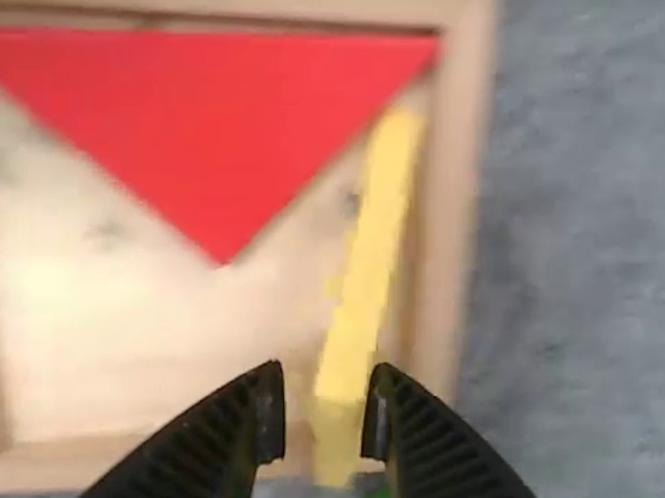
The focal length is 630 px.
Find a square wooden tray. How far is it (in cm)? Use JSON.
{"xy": [465, 158], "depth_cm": 16.0}
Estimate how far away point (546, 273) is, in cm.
18.8
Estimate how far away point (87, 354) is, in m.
0.166
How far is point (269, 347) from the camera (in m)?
0.178
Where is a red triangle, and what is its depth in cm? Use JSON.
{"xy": [198, 109], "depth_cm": 14.5}
